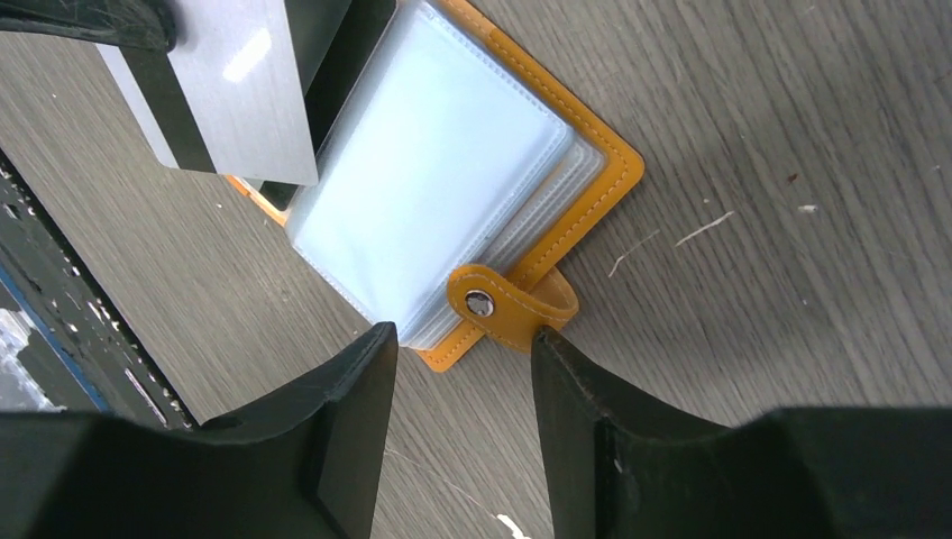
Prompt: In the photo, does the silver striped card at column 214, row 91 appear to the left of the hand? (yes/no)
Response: Yes

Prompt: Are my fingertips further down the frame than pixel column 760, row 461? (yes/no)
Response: No.

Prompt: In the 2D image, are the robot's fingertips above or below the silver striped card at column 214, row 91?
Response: Below.

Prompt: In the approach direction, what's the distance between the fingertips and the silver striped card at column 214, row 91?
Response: Approximately 1.8 in.

